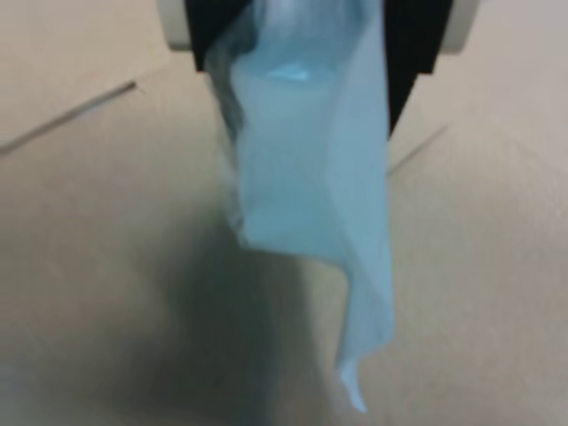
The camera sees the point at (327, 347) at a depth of 129 mm.
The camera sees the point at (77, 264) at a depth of 131 mm.
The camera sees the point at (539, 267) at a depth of 151 mm.
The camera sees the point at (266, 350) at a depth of 126 mm.
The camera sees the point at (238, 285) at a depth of 134 mm.
